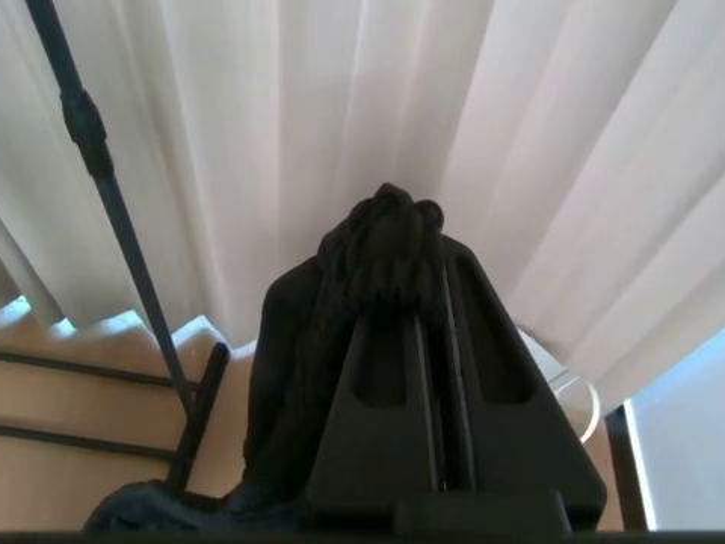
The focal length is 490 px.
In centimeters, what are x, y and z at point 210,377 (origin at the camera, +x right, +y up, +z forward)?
(-37.0, -25.6, 122.1)

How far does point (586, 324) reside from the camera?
98.7 cm

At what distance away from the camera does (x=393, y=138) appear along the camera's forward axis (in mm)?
730

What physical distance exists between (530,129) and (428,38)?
0.614 feet

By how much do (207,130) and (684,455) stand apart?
1101 millimetres

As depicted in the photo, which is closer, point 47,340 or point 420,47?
point 420,47

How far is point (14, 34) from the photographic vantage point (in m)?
0.731

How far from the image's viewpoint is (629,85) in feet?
1.934

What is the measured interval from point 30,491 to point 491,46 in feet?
3.951

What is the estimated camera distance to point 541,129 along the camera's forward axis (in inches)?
26.07

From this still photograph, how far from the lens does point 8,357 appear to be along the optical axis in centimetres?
121.2

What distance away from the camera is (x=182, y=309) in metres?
1.220

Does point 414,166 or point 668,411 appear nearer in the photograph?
point 414,166

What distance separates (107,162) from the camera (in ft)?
1.841

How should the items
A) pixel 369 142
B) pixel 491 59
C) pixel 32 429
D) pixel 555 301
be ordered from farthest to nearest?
pixel 32 429 → pixel 555 301 → pixel 369 142 → pixel 491 59

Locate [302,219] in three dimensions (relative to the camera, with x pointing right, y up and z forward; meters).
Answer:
(-0.107, 0.095, 0.897)

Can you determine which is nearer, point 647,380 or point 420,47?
point 420,47

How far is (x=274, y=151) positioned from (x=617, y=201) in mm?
558

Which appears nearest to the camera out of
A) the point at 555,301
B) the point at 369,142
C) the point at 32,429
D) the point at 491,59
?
the point at 491,59

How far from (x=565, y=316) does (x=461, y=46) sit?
2.019 feet

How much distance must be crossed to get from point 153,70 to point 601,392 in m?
1.169

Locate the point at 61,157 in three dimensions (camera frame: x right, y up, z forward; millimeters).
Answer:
(-535, 203, 896)

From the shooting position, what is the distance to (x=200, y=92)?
697 mm
